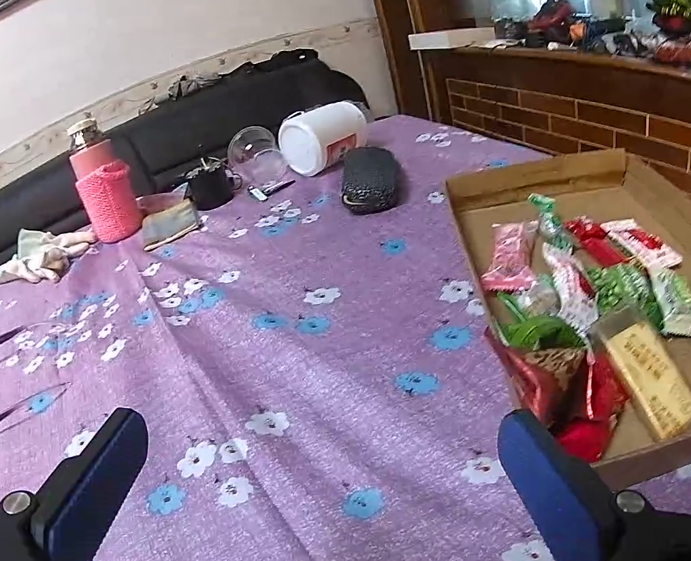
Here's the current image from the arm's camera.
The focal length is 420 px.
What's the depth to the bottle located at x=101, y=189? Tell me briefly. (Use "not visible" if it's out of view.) It's about 51.1 cm away.
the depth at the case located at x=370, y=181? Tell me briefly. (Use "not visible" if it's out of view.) 43.1 cm.
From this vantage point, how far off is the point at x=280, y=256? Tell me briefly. It's about 39.8 cm away.
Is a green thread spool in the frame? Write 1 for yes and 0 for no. 0
